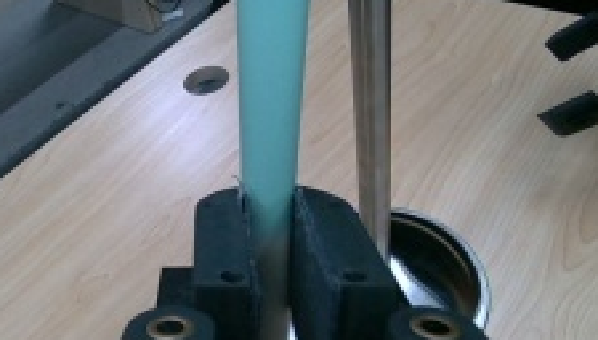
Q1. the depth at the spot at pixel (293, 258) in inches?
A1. 4.0

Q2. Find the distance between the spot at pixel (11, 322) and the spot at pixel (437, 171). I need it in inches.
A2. 14.2

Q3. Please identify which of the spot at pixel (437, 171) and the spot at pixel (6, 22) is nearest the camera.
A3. spot at pixel (437, 171)

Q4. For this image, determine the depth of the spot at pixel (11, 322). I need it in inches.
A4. 16.4

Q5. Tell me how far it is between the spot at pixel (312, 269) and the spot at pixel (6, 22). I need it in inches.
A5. 93.6

